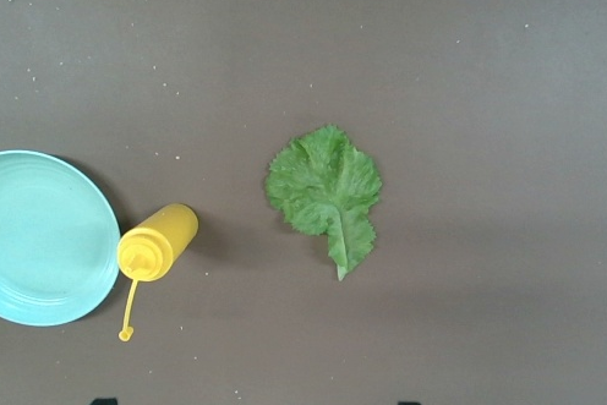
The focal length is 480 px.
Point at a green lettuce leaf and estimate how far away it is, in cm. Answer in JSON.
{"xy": [323, 182], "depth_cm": 52.0}
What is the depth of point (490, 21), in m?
0.489
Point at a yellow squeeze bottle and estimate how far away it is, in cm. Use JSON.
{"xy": [149, 247], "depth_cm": 38.7}
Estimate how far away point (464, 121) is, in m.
0.514
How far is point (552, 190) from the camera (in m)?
0.534
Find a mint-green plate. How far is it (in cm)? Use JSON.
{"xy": [27, 229], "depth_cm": 53.0}
